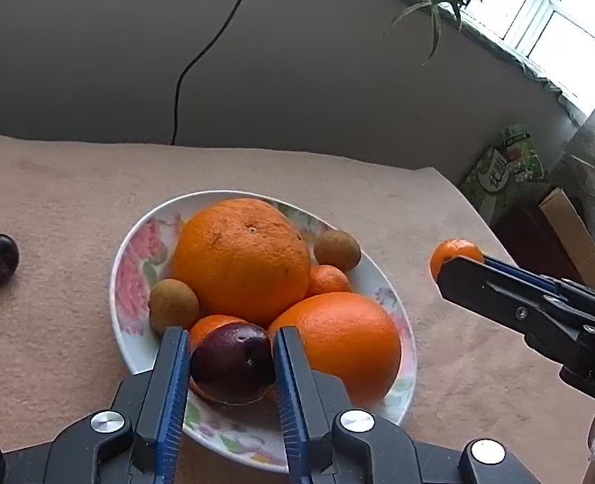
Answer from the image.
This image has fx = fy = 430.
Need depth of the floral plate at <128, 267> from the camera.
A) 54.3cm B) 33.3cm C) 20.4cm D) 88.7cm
C

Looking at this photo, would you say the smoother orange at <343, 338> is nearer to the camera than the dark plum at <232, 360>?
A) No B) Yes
A

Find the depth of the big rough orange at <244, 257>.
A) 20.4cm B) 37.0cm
A

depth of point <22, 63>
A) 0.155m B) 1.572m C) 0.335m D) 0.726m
C

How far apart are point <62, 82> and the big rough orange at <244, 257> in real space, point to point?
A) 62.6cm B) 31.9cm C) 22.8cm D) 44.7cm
B

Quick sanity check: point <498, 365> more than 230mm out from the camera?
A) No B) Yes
B

